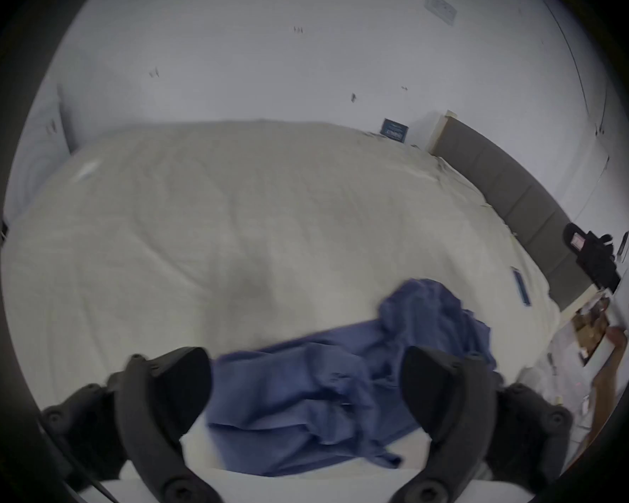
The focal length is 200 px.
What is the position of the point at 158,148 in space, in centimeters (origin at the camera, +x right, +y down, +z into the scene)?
(-48.5, -32.6, 44.8)

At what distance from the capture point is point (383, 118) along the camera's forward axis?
92.3 cm

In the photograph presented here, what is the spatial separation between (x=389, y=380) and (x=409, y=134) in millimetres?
1294

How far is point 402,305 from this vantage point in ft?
0.900

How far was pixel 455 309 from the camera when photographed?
266mm

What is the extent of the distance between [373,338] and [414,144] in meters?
1.277

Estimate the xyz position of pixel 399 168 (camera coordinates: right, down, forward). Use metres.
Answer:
(0.324, -0.313, 0.675)

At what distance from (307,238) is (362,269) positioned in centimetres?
10.8

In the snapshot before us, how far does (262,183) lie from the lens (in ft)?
1.365

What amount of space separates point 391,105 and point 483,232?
0.813 m

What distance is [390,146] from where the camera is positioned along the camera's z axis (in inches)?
33.25

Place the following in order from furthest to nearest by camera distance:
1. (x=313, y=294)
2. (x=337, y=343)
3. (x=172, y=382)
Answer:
(x=313, y=294) > (x=337, y=343) > (x=172, y=382)

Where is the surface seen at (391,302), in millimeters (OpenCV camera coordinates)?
(118, 77, 288)

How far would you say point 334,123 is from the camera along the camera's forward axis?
90.5cm

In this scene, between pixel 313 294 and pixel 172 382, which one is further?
pixel 313 294

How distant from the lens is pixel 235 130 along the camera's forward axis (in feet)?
2.050

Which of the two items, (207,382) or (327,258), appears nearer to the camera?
(207,382)

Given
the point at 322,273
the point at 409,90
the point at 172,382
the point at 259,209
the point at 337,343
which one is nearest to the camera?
the point at 172,382

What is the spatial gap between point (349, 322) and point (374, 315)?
44mm

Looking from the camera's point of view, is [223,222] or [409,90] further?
[409,90]

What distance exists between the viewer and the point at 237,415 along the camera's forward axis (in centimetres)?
14.5

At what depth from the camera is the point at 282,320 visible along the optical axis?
247 mm

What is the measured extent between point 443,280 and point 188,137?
854 millimetres
